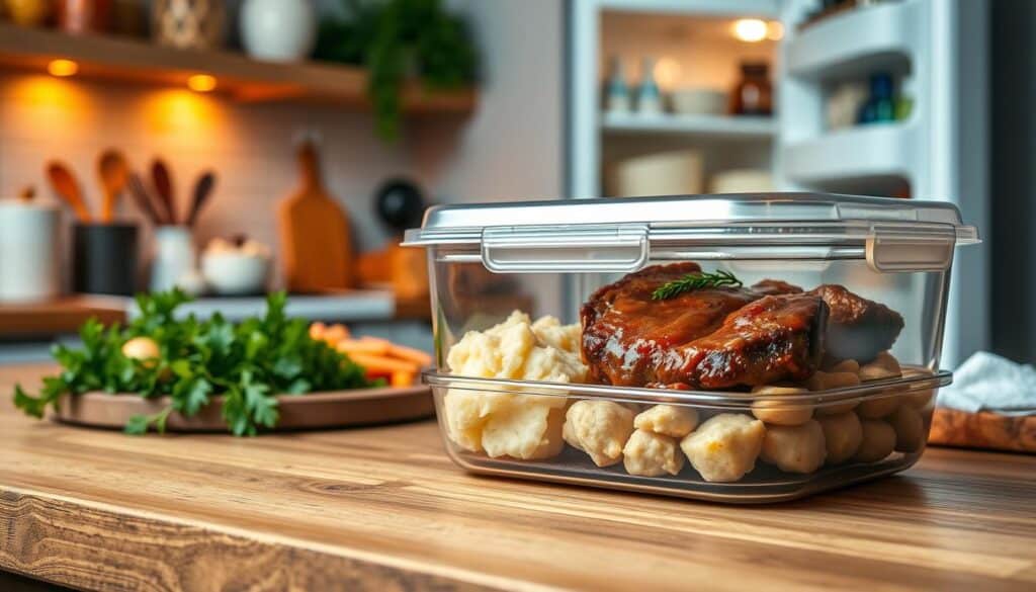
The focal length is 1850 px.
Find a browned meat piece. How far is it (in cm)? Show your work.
Position in the image: (697, 334)
Endpoints: (584, 330), (819, 338)
Apparent span = √((819 - 584)² + (338 - 330)²) = 235 px
True span ≈ 10.0 cm
Distance from the camera = focal length × true span / apparent span = 1850 × 10.0 / 235 = 78.7 cm
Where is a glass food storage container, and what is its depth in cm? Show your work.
Position in the image: (690, 338)
Endpoints: (437, 342), (939, 334)
Apparent span = √((939 - 437)² + (342 - 334)²) = 502 px
True span ≈ 21.7 cm
Distance from the camera = focal length × true span / apparent span = 1850 × 21.7 / 502 = 80.0 cm
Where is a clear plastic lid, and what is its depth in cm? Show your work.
Position in the image: (697, 230)
Endpoints: (407, 235), (975, 230)
Apparent span = √((975 - 407)² + (235 - 230)²) = 568 px
True span ≈ 24.5 cm
Distance from the camera = focal length × true span / apparent span = 1850 × 24.5 / 568 = 79.8 cm
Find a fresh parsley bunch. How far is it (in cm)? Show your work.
Position in the image: (198, 365)
Endpoints: (14, 387), (356, 365)
Apparent span = √((356 - 14)² + (387 - 365)²) = 343 px
True span ≈ 19.9 cm
Distance from the camera = focal length × true span / apparent span = 1850 × 19.9 / 343 = 107.3 cm
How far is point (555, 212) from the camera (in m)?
0.814
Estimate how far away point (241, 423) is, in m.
1.030
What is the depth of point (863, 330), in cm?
80.2
